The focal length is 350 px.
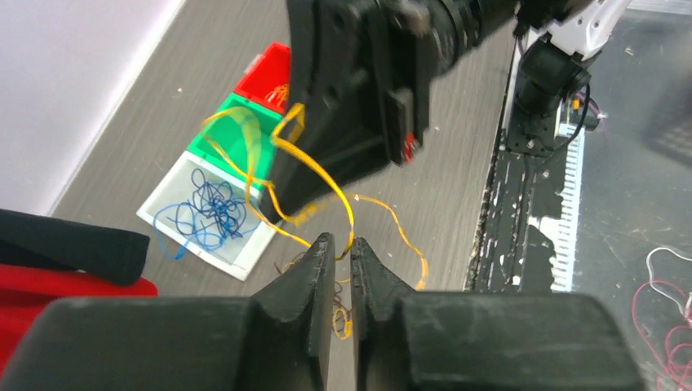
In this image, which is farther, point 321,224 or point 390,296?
point 321,224

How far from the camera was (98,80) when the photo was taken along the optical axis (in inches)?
26.18

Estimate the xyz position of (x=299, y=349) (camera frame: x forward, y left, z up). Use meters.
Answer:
(0.063, 0.008, -0.027)

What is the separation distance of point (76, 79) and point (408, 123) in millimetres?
698

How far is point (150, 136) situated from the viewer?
65.9 centimetres

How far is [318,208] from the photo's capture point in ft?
1.88

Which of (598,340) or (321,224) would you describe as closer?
(598,340)

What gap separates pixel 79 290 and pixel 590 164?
2.283 feet

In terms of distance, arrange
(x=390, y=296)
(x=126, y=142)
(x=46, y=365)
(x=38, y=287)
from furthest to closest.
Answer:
(x=126, y=142), (x=38, y=287), (x=390, y=296), (x=46, y=365)

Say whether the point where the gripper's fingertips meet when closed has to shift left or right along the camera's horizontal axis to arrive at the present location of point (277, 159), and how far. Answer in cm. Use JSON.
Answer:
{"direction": "left", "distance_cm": 3.5}

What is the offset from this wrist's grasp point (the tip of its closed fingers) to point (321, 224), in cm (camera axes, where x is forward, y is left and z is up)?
(41.5, 3.5, -2.5)

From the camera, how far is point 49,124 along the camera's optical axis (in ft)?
1.97

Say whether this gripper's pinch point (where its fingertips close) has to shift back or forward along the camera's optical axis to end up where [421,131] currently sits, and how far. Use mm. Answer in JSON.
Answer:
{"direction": "forward", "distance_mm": 48}

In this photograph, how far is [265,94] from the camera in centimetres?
63.5

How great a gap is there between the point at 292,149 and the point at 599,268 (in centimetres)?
51.0

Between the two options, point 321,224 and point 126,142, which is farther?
point 126,142

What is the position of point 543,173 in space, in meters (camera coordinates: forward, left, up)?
(0.552, -0.312, 0.038)

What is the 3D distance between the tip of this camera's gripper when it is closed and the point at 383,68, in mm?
85

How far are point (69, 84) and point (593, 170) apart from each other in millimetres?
894

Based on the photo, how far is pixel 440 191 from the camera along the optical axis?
22.19 inches

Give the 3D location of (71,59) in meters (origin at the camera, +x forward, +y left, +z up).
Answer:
(0.610, 0.480, 0.243)

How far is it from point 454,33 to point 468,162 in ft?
1.36

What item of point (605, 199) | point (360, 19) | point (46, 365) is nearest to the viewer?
point (46, 365)

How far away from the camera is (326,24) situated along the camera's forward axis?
0.16m

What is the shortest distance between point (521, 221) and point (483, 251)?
0.08 metres

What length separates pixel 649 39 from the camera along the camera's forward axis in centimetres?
62.4

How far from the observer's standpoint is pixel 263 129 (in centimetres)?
60.6
